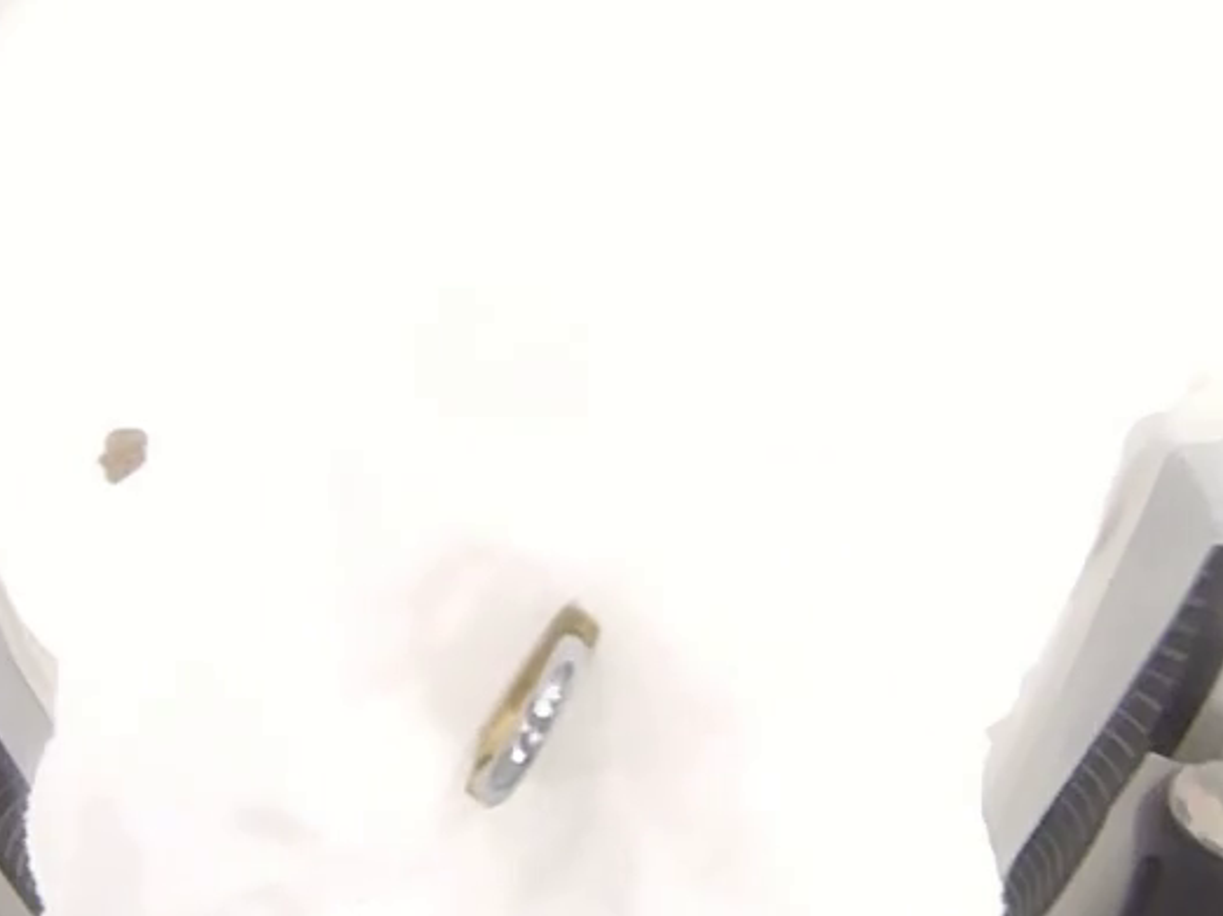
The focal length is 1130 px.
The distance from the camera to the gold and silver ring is 27 centimetres.
